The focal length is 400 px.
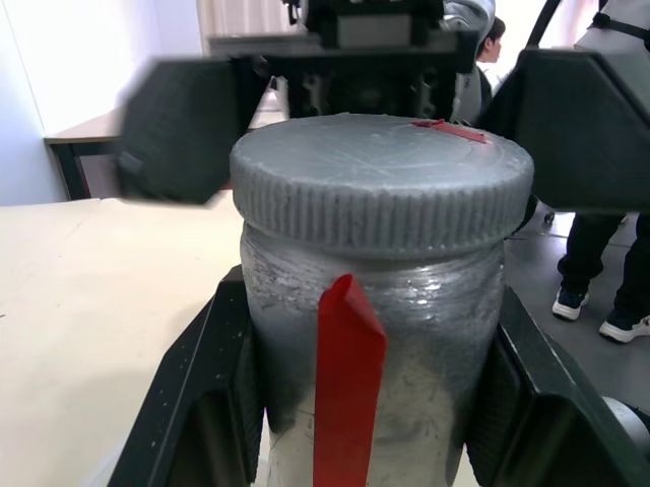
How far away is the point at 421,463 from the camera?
0.069 metres

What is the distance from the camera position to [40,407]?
293mm

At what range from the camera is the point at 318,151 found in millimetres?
63

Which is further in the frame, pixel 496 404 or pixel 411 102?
pixel 411 102

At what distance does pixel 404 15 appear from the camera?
0.323 ft

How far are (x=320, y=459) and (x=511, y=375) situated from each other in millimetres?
33

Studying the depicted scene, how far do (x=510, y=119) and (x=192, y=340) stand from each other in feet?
0.264

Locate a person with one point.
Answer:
[598,254]

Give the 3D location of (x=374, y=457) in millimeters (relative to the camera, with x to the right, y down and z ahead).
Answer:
(8, 35, 66)

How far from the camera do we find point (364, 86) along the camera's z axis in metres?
0.110

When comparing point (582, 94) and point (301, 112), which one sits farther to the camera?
point (301, 112)

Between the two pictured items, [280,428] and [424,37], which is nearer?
[280,428]

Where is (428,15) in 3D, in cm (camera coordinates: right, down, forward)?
(2.6, -5.7, 9.9)

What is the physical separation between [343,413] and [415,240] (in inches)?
1.12

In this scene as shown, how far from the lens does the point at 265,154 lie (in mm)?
61

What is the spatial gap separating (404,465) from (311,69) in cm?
9.4

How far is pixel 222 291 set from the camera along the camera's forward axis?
0.074 metres

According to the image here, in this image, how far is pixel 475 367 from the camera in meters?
0.064
